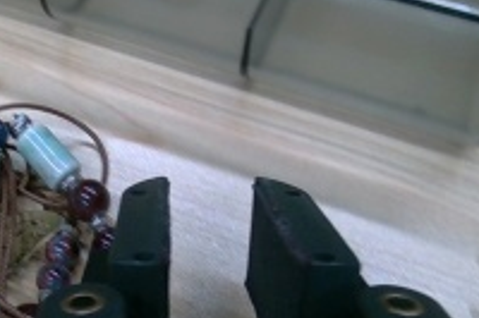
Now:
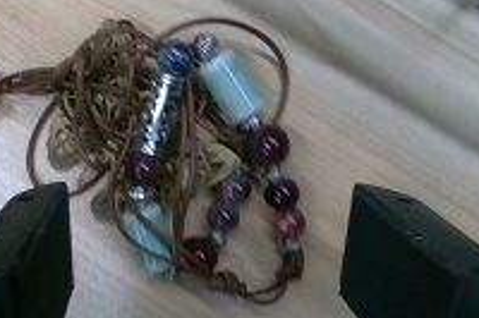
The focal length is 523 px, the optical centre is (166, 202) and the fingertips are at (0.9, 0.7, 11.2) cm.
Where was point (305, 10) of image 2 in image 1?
[113, 106]
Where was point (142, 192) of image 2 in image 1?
out of view
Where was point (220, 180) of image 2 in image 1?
[47, 241]
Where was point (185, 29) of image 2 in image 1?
out of view
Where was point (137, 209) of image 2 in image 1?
out of view
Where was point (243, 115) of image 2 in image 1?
[59, 175]
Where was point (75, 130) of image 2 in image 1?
out of view
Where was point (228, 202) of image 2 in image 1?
[57, 260]
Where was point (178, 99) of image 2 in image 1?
out of view
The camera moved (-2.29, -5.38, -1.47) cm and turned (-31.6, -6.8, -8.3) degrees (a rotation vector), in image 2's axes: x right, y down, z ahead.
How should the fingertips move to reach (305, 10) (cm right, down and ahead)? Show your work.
Same point in image 1: (113, 106)
Lens distortion: small
With the camera's turn undone = (113, 106) rotated by (31.6, 6.8, 8.3) degrees = (215, -272)
Shift in y = -272 − 10 = -282 px
Pixels from centre = -272 − 202 = -474 px
Depth = (focal length × move down − pixels from centre × move ahead) / shift = (523 × (-5.38) − (-474) × (-1.47)) / (-282) = (-2813.74 − 696.78) / (-282) = -3510.52 / (-282) = 12.4 cm
Right of the camera = (x − centre x) × depth / focal length = (305 − 166) × 12.4 / 523 = 3.3 cm
Down from the camera = (y − centre y) × depth / focal length = (10 − 202) × 12.4 / 523 = -4.6 cm
Offset = (right, down, depth) − fingertips = (3.3, -4.6, 12.4) − (0.9, 0.7, 11.2) = (2.4, -5.3, 1.2) cm
Between the fingers? no
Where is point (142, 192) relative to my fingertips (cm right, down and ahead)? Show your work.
Same point in image 1: out of view, so can't triangulate
Depth ≈ 12.0 cm
Right of the camera = (x − centre x) × depth / focal length = (142 − 166) × 12.0 / 523 = -0.6 cm
Down from the camera = (y − centre y) × depth / focal length = (192 − 202) × 12.0 / 523 = -0.2 cm
Offset = (right, down, depth) − fingertips = (-0.6, -0.2, 12.0) − (0.9, 0.7, 11.2) = (-1.5, -0.9, 0.8) cm
Between the fingers? maybe
